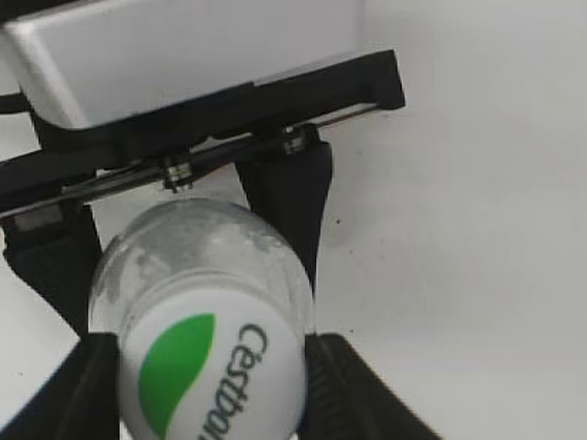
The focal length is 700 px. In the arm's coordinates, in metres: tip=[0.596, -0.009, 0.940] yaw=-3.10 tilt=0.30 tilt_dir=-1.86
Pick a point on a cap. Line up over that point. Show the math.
Cap: pixel (210, 390)
Spot straight below the gripper: (213, 389)
Gap right in the picture ≈ -0.001 m
Gap up in the picture ≈ 0.002 m
Picture right, in the arm's axes = (cos(yaw), sin(yaw)) = (cos(-3.10), sin(-3.10)) = (-0.999, -0.042)
Picture up, in the arm's axes = (-sin(yaw), cos(yaw)) = (0.042, -0.999)
Move = gap right · picture right + gap up · picture up = -0.001 · (-0.999, -0.042) + 0.002 · (0.042, -0.999) = (0.001, -0.002) m
Goal = tip + move = (0.596, -0.009) + (0.001, -0.002) = (0.597, -0.011) m
Distance to move = √(0.001² + (-0.002)²) = 0.002 m
Already lined up (within 0.02 m)? 0.002 < 0.02, so yes
